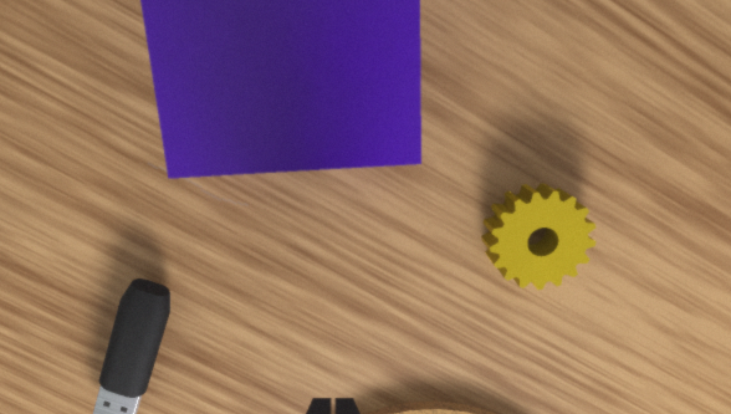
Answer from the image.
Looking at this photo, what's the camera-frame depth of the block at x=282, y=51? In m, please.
0.105 m.
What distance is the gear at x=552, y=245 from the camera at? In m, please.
0.147 m.
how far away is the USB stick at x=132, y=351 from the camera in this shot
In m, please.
0.147 m.
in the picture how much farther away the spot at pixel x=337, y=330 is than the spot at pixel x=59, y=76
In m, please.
0.022 m.
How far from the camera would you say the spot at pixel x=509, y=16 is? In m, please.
0.138 m.
